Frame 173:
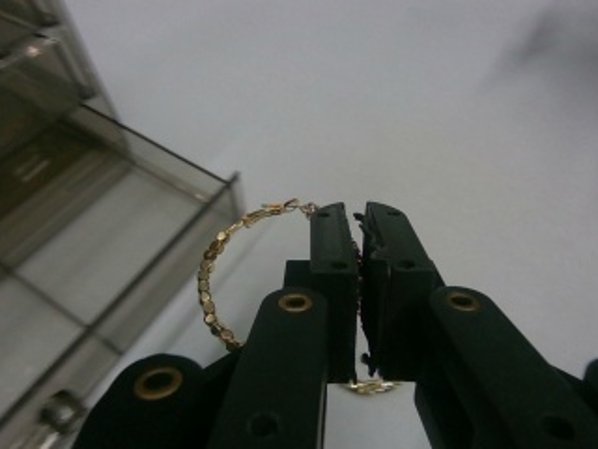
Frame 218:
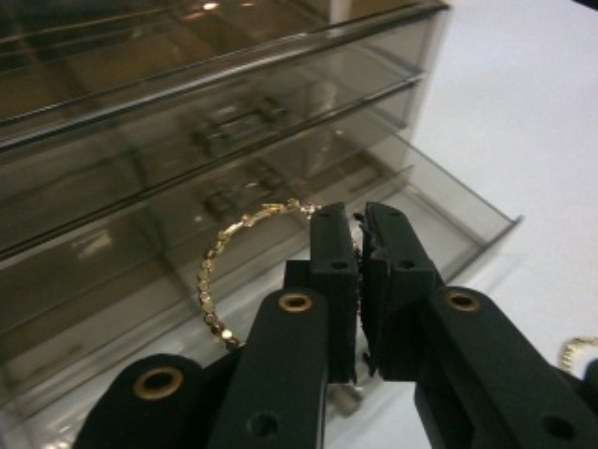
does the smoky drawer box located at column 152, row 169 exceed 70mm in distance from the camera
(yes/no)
yes
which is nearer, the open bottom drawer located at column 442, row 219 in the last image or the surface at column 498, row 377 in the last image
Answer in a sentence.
The surface at column 498, row 377 in the last image is the nearer one.
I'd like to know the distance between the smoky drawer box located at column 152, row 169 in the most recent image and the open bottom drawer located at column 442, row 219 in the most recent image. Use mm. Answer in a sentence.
I'd say 166mm.
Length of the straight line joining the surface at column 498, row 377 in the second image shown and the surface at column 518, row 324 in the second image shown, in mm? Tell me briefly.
About 164mm apart.
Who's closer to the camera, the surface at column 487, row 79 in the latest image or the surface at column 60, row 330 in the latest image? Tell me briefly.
The surface at column 60, row 330 in the latest image.
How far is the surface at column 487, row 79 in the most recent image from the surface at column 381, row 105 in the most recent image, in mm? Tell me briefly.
Looks like 209mm.
